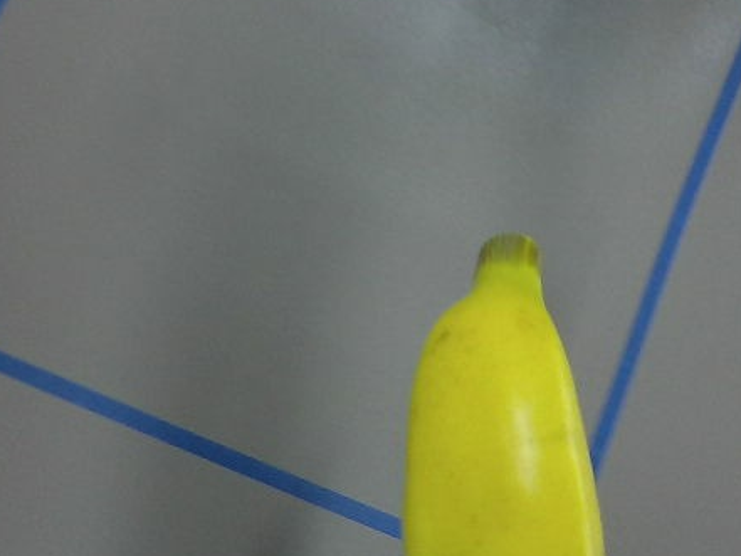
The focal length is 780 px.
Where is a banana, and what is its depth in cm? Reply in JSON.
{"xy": [499, 513], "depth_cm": 13.3}
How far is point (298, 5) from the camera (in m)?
0.448
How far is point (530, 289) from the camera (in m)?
0.164
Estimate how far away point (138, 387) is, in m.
0.415
